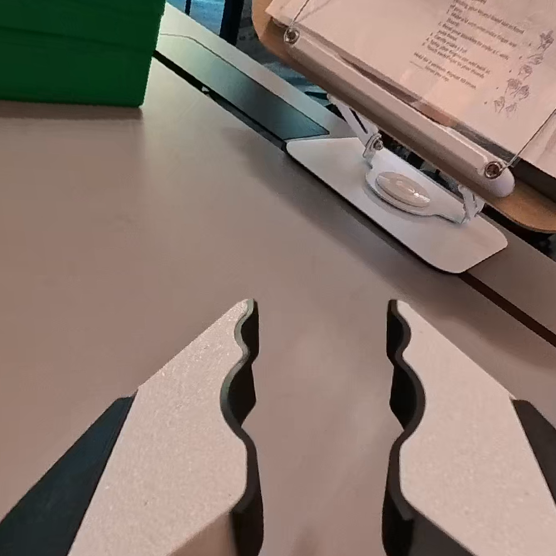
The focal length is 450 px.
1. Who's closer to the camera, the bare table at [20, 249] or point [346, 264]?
the bare table at [20, 249]
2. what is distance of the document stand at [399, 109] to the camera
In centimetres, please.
33.1 centimetres
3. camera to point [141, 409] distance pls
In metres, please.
0.089 metres
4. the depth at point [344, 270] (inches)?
13.7 inches
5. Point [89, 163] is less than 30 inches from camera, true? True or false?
true
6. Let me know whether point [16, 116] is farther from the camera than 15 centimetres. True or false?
true
